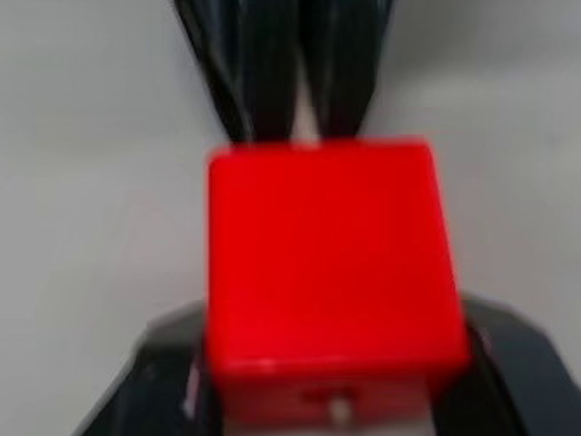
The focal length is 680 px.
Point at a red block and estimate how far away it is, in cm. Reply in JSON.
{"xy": [335, 319], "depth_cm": 7.3}
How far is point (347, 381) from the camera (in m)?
0.075
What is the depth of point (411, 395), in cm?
8.3
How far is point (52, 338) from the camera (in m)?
0.103
